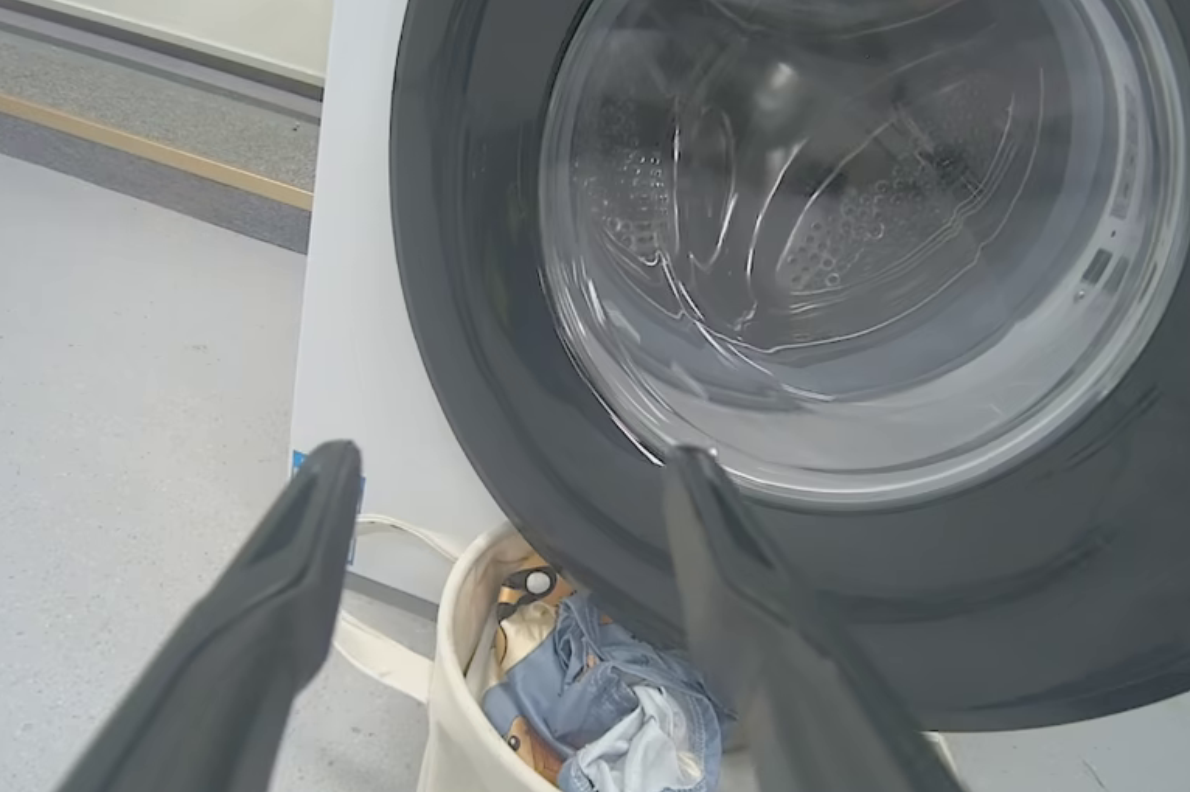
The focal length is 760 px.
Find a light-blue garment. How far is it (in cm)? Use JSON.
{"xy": [612, 698], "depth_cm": 46.1}
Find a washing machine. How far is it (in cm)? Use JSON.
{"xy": [945, 173], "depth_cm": 44.1}
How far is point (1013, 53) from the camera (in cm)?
39.5
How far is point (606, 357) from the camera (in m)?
0.526
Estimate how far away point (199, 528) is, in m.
0.761
